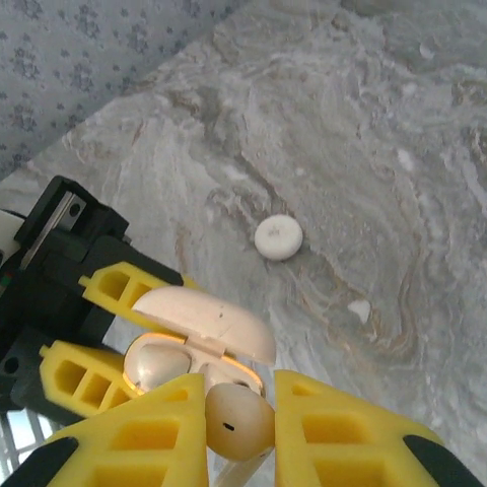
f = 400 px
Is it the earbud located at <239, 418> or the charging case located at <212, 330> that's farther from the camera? the charging case
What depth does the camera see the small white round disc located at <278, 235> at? around 39.9 cm
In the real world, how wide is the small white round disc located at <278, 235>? around 4.8 cm
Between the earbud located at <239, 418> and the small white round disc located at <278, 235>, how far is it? around 32.2 cm
